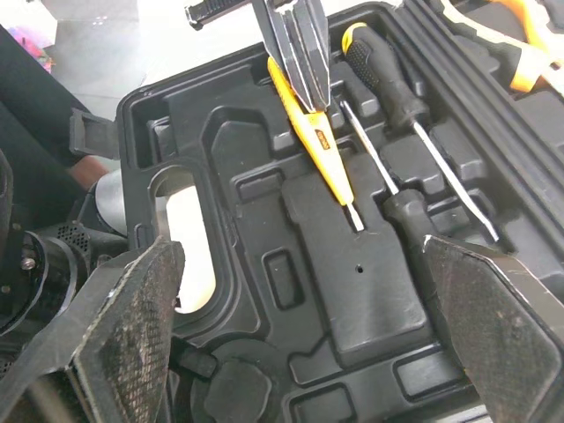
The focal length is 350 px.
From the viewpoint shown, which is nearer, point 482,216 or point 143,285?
point 143,285

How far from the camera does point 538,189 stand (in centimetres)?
15.0

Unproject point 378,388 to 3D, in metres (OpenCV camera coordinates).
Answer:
(0.040, 0.072, 0.141)

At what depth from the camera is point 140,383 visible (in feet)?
0.221

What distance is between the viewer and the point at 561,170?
6.00 inches

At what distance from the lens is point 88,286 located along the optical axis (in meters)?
0.068

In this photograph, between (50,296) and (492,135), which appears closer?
(492,135)

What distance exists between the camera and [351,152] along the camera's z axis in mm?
194

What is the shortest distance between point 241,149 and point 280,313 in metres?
0.102

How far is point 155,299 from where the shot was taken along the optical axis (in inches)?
3.09

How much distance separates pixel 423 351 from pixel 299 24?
0.169 meters

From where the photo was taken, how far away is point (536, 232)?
14.8 cm

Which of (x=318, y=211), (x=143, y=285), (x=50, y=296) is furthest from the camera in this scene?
(x=50, y=296)

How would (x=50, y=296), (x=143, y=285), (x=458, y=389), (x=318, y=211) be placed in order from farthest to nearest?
(x=50, y=296), (x=318, y=211), (x=458, y=389), (x=143, y=285)

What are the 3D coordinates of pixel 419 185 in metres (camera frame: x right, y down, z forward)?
(0.070, -0.014, 0.171)

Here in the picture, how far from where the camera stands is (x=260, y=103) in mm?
212

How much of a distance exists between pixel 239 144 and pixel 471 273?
16.2 cm

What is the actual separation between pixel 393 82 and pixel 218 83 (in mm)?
111

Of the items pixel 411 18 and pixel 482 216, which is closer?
pixel 482 216

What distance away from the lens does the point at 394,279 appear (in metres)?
0.153

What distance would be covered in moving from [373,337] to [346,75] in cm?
15.1

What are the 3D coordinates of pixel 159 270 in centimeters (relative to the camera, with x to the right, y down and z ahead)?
(-2.9, 1.4, 8.2)

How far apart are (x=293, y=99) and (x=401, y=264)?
0.107 meters
